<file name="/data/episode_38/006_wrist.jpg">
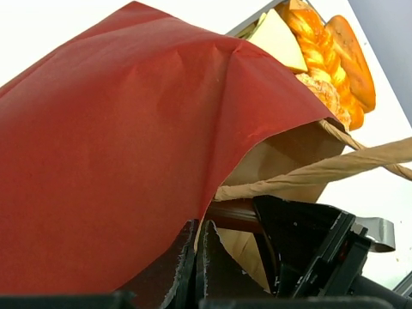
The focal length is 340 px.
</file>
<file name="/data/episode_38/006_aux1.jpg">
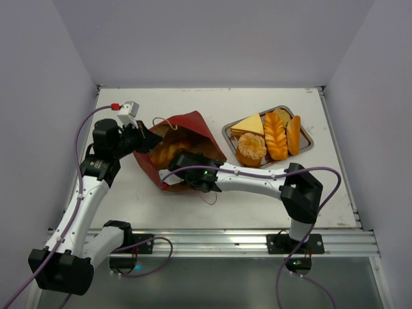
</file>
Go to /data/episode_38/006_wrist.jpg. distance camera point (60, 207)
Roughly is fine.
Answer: 7 in
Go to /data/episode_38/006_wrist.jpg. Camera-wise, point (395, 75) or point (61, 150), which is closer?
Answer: point (61, 150)
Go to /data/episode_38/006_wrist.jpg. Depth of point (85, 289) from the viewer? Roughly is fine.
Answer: 6 in
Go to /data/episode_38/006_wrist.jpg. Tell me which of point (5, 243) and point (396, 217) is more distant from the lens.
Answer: point (396, 217)
